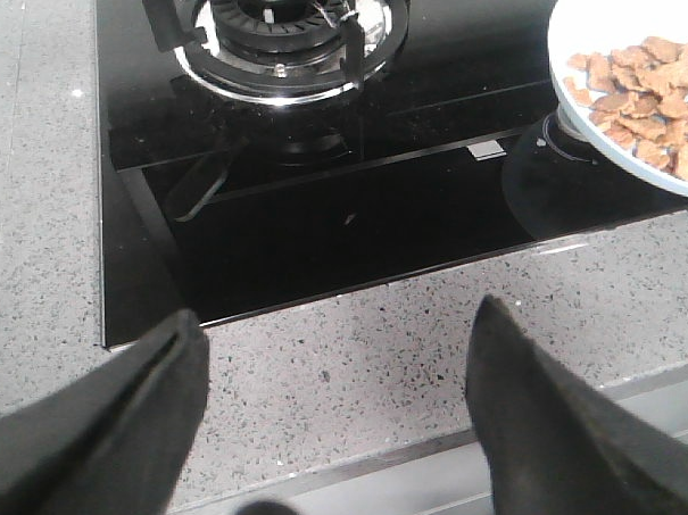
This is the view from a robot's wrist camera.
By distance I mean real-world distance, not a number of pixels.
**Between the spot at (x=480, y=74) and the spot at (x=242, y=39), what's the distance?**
17.4 cm.

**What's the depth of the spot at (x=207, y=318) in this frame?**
30.5 cm.

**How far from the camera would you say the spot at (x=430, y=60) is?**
41.6 cm.

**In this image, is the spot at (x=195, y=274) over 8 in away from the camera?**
Yes.

